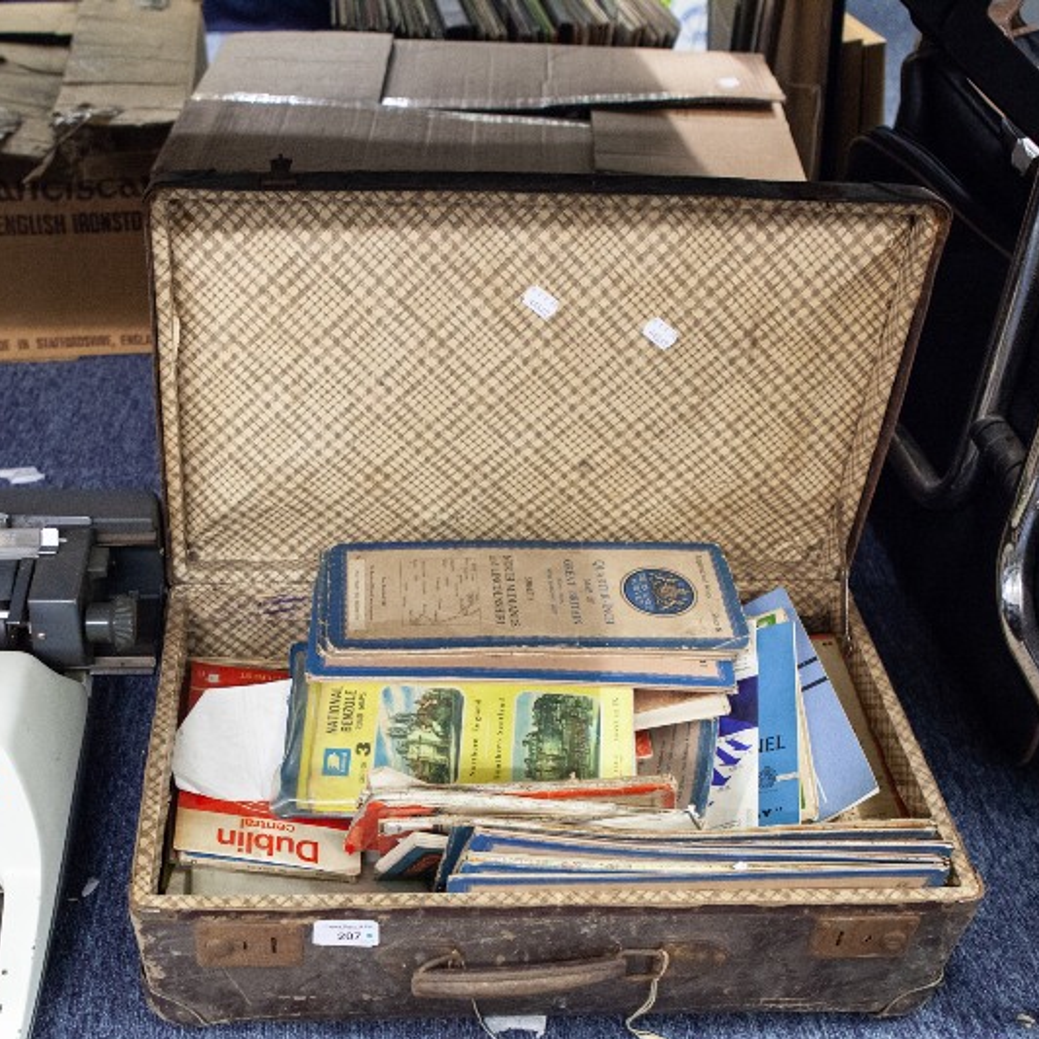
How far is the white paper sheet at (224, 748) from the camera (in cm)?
134.1
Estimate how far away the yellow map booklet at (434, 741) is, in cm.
123.5
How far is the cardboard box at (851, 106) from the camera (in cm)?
205.3
